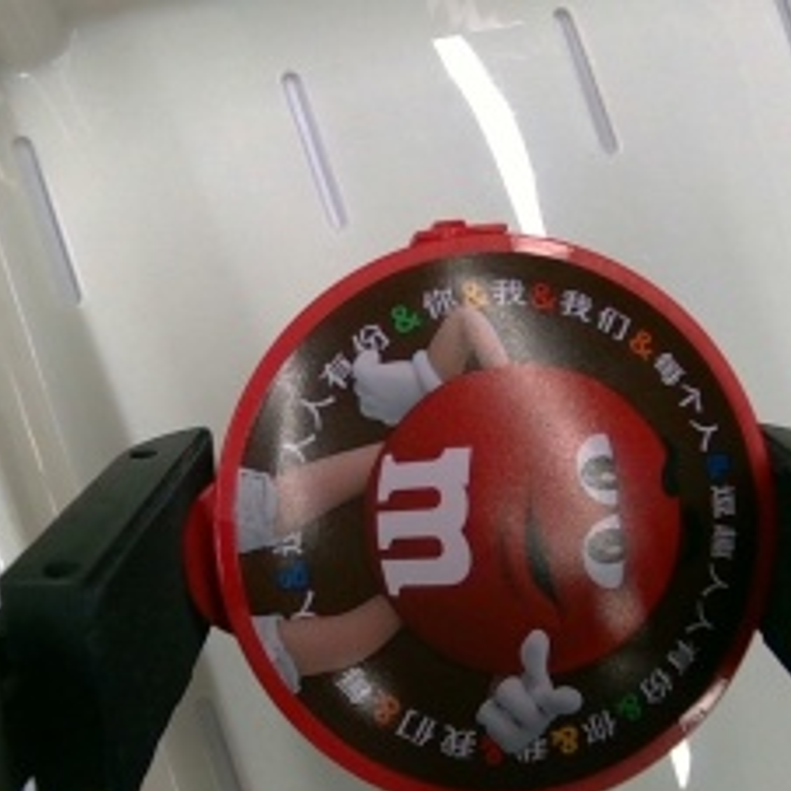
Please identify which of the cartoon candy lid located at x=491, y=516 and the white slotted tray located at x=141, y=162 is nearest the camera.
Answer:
The cartoon candy lid
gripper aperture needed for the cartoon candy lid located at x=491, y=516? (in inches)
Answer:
About 2 inches
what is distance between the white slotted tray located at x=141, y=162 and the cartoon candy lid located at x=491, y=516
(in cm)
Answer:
About 12 centimeters
